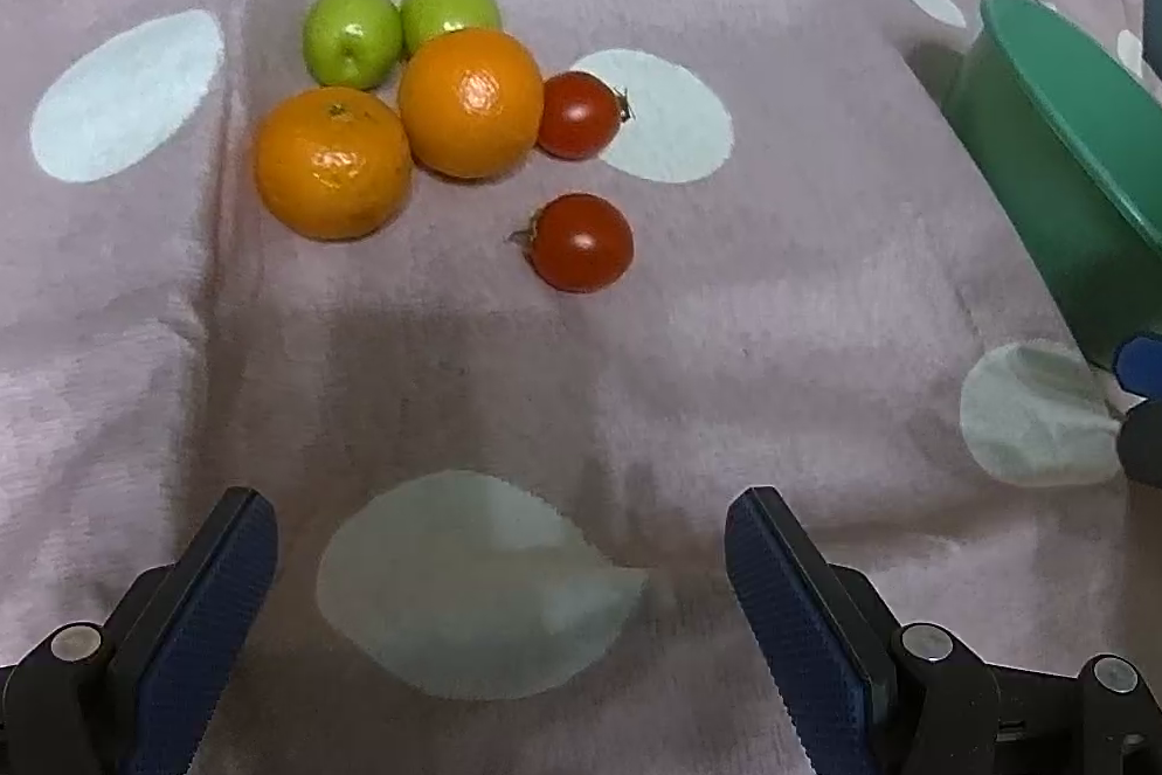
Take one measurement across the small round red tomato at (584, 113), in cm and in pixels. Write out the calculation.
Actual size ≈ 2.9 cm
Edges: (578, 159), (590, 74)
Size in pixels = √((590 − 578)² + (159 − 74)²) = 86 px
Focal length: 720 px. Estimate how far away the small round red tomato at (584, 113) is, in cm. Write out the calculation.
Depth = focal length × actual size ÷ size in pixels = 720 × 2.9 ÷ 86 = 24.3 cm
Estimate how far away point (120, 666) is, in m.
0.066
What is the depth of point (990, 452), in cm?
19.5
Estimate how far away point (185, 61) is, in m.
0.190
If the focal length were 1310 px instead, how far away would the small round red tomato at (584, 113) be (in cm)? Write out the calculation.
Depth = focal length × actual size ÷ size in pixels = 1310 × 2.9 ÷ 86 = 44.2 cm
